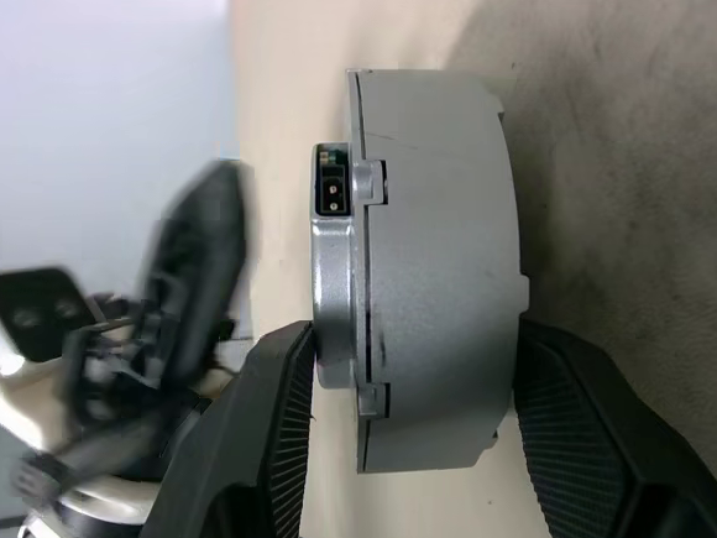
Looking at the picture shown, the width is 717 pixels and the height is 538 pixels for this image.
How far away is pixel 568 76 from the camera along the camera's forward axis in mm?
102

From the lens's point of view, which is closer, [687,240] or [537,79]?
[687,240]

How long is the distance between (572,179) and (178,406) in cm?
13.7

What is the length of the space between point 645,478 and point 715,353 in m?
0.030

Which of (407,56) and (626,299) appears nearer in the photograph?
(626,299)

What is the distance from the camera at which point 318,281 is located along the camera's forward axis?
0.311ft

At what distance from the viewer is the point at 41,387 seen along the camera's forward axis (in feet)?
0.534

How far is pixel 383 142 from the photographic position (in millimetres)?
88

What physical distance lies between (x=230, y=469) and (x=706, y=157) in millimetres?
84

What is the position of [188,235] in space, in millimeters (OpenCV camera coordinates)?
(-46, -9, 131)

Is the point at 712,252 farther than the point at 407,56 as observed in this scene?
No

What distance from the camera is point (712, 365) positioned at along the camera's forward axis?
77mm

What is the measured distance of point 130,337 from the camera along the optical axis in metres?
0.159

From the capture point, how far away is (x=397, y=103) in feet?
0.311

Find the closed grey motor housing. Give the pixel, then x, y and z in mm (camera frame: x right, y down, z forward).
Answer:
[427, 254], at (11, -2, 81)

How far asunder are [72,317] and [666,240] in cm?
18.7

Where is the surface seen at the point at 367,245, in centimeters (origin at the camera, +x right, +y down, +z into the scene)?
(0.2, -0.4, 8.1)

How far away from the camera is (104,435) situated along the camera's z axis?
0.154 m
